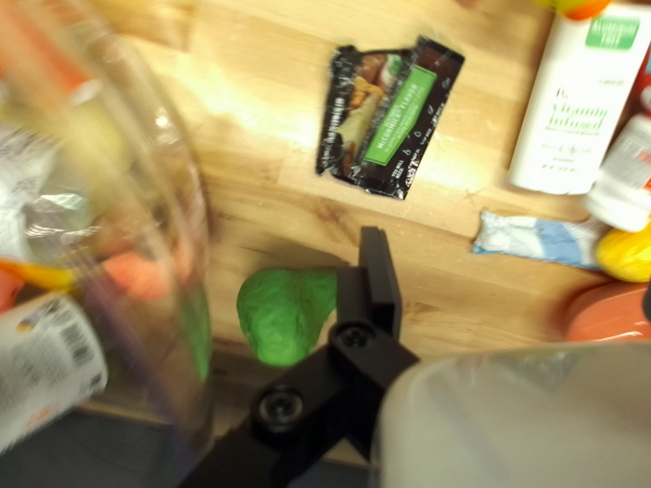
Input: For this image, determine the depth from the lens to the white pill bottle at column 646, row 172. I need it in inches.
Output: 11.8 inches.
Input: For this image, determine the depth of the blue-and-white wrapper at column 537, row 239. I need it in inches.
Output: 14.3 inches.
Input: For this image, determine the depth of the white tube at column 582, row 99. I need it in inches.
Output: 11.5 inches.
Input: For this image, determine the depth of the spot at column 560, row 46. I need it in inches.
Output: 11.3 inches.
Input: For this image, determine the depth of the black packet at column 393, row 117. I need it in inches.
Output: 12.5 inches.
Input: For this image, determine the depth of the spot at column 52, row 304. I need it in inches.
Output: 11.7 inches.
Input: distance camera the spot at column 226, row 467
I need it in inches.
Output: 3.3 inches.
